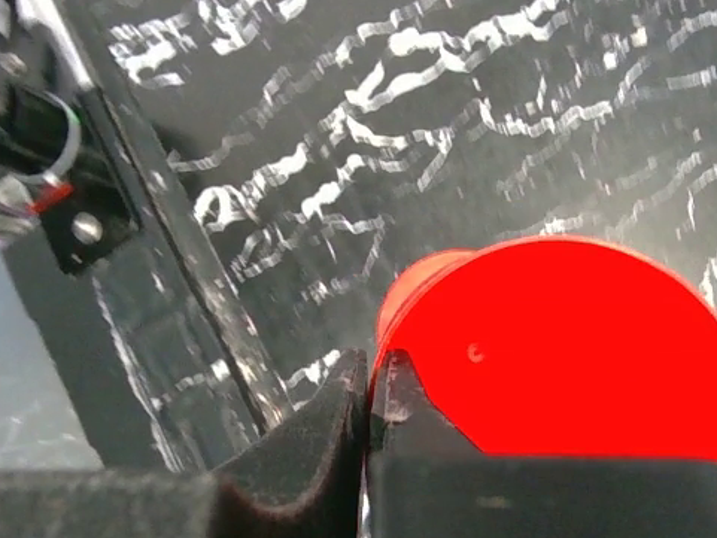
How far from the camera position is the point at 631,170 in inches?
14.71

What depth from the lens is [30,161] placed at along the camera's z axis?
1.491 feet

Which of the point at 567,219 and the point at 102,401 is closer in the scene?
the point at 567,219

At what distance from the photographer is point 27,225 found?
19.82 inches

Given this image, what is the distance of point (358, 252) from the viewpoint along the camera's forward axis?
42.0cm

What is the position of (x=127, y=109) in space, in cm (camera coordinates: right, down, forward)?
(-16.8, -11.7, 49.0)

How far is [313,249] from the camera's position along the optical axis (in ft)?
1.41

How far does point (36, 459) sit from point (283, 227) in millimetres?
248

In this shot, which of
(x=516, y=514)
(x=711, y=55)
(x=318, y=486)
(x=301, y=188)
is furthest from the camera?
(x=301, y=188)

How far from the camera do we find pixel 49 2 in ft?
1.73

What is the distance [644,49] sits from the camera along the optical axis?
0.38 metres

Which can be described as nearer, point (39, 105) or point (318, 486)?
point (318, 486)

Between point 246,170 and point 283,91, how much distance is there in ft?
0.20

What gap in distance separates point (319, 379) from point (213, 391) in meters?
0.08

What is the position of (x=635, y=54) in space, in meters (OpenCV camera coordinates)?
(0.168, -0.130, 0.381)

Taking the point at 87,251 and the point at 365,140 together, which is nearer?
the point at 365,140

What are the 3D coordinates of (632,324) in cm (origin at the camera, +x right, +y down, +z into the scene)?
(6.4, 1.3, 14.5)

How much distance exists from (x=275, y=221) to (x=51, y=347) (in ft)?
0.64

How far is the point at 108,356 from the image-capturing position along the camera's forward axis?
0.47m

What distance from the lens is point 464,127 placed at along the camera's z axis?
408 mm

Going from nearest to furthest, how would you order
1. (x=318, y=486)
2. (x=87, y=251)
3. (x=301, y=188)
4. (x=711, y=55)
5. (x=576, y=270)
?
(x=318, y=486) < (x=576, y=270) < (x=711, y=55) < (x=301, y=188) < (x=87, y=251)

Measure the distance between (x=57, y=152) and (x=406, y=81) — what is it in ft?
0.82

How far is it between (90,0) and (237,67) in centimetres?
14.4
